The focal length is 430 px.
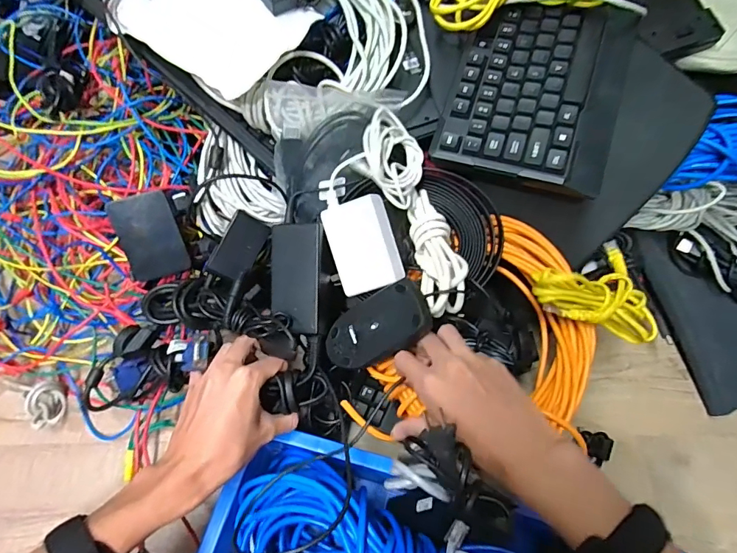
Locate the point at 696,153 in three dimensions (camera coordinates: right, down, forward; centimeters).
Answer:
(33.9, -12.7, 44.5)

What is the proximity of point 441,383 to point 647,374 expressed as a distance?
354mm

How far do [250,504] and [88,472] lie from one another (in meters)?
0.214

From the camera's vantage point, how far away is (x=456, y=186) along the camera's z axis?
1.534ft

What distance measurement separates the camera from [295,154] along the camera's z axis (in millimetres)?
409

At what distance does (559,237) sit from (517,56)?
0.193 meters

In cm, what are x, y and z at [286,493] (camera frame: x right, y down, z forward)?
(-7.4, 19.6, 39.0)

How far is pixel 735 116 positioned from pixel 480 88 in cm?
29.7

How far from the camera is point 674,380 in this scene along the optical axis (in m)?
0.539

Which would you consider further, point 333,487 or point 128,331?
point 128,331

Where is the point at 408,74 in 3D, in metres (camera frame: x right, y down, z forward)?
(0.044, -0.224, 0.477)

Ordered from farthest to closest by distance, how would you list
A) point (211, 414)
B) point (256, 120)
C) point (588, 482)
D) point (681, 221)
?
point (681, 221) > point (256, 120) > point (211, 414) > point (588, 482)

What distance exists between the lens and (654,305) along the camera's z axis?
1.833ft

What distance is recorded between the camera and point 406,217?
17.28 inches

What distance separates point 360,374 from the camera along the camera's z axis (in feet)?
1.565

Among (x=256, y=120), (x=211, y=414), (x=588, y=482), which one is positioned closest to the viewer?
(x=588, y=482)

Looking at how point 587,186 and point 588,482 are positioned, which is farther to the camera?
point 587,186

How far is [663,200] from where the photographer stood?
53.9 centimetres

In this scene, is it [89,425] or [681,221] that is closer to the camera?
[89,425]

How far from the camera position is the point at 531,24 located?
1.415 ft

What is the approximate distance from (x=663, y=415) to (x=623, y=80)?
38.5 cm

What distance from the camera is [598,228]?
45.7 centimetres

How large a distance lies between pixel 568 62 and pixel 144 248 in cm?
47.2
